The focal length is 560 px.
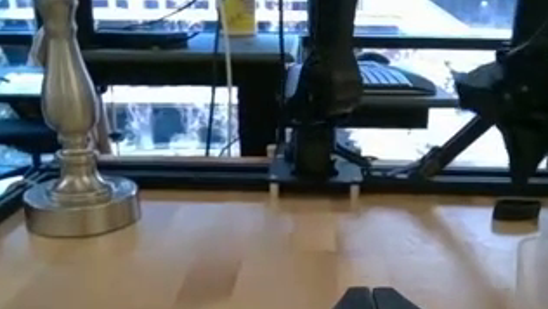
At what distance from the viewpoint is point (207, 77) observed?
1109 millimetres

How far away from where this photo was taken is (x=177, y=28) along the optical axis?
1280 mm

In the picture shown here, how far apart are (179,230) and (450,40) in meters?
3.109

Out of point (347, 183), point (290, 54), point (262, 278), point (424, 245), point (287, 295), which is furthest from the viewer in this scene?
point (290, 54)

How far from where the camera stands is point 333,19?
695mm

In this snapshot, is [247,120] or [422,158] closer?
[422,158]

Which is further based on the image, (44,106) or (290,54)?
(290,54)

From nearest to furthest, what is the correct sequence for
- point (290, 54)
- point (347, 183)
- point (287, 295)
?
point (287, 295) < point (347, 183) < point (290, 54)

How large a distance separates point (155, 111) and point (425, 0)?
68.37 inches

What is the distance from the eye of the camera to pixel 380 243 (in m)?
0.592

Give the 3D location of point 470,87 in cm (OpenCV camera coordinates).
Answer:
(19.3, -6.5, 54.9)

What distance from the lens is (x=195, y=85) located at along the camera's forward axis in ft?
3.661

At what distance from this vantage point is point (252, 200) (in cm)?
72.5

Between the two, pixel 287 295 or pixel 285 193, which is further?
pixel 285 193

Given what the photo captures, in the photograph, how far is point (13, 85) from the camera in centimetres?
198.3

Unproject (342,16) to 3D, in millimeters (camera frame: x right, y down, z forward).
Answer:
(84, -164, 693)

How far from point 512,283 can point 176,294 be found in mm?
308

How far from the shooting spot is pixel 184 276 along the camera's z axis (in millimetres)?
517

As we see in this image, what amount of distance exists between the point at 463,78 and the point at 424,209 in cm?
19.6

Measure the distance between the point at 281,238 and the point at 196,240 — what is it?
0.091 meters

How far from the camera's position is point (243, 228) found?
632 millimetres

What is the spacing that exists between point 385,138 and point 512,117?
1.776 ft

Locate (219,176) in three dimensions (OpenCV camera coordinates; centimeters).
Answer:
(-7.3, 3.1, 77.2)
